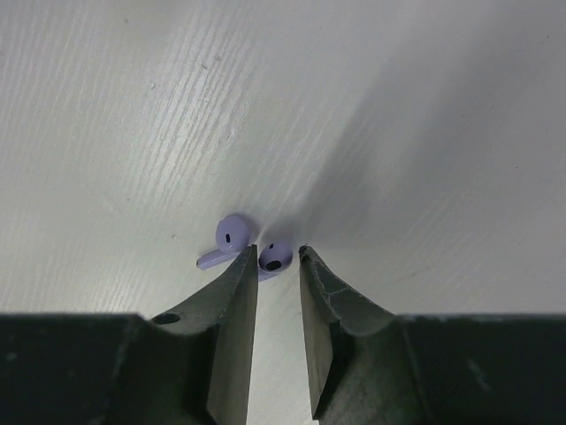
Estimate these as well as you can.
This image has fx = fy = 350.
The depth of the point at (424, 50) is 12.5 cm.
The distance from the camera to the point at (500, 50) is 12.2 cm.
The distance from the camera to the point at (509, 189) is 13.8 cm.
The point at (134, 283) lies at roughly 17.3 cm from the camera.
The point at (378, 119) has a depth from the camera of 13.5 cm.
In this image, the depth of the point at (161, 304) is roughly 17.6 cm.
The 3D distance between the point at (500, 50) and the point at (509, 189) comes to 5.3 cm.
